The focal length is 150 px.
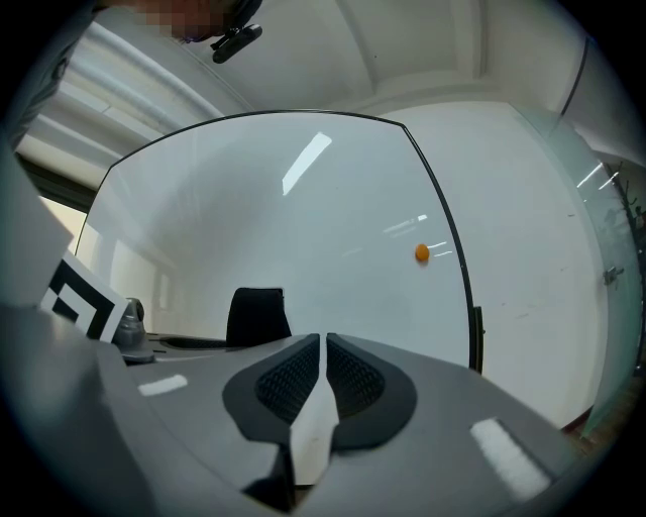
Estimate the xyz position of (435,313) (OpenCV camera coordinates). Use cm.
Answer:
(19.7, 9.8, 22.2)

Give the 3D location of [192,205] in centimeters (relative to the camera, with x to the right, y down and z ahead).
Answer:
(-25.4, -10.1, 23.5)

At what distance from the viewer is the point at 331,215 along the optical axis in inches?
9.91

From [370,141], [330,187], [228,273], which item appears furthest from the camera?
[370,141]

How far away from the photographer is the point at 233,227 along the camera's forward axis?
22.9 centimetres

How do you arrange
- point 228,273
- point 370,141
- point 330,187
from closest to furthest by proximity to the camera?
point 228,273, point 330,187, point 370,141

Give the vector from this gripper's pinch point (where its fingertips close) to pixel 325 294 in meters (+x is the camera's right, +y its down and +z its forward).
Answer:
(0.011, 0.000, 0.106)

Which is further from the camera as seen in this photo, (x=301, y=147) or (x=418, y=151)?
(x=418, y=151)

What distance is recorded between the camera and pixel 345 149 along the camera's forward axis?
0.31 meters

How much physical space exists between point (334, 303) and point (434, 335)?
0.620 ft

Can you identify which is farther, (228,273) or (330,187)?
(330,187)

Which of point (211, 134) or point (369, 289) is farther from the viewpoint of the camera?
point (211, 134)

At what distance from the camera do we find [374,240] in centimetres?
24.6

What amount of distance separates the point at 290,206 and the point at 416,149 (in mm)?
412

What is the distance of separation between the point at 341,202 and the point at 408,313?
21.9cm

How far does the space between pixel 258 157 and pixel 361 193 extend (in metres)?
0.23

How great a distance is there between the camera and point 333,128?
0.33 metres

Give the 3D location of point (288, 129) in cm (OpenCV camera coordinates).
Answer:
(-8.8, -32.3, 31.5)

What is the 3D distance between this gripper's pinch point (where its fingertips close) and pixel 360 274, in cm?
13.9

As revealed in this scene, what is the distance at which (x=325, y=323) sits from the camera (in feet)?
0.66

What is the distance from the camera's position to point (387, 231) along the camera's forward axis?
0.833 feet

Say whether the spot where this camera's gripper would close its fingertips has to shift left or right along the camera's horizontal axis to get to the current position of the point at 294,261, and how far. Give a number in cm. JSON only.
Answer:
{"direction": "left", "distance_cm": 3.5}

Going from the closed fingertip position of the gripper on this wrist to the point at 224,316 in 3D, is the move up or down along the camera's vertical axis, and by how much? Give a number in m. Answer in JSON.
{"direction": "down", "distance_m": 0.032}

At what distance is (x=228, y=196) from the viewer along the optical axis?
246 millimetres

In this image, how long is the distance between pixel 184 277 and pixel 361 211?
323 mm

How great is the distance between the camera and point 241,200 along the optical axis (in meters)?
0.25

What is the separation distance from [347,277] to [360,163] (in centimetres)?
25.3
